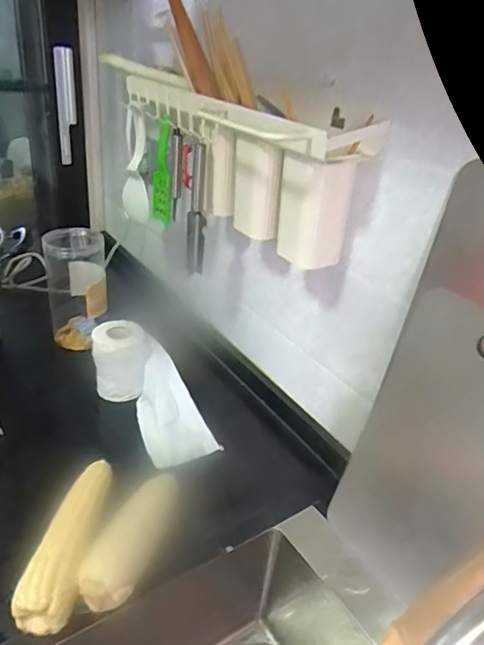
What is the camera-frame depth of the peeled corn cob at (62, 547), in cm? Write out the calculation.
Edge pixels: (100, 460), (31, 634)
Physical span across the line of sight: about 20.8 cm
Span in pixels = sqrt((100 - 31)^2 + (634 - 460)^2) = 187 px
Focal length: about 500 px
Depth = focal length * physical span / span in pixels = 500 * 20.8 / 187 = 55.6 cm
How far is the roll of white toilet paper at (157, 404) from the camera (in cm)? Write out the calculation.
Edge pixels: (102, 323), (184, 464)
Physical span across the line of sight: about 24.3 cm
Span in pixels = sqrt((184 - 102)^2 + (464 - 323)^2) = 163 px
Depth = focal length * physical span / span in pixels = 500 * 24.3 / 163 = 74.5 cm
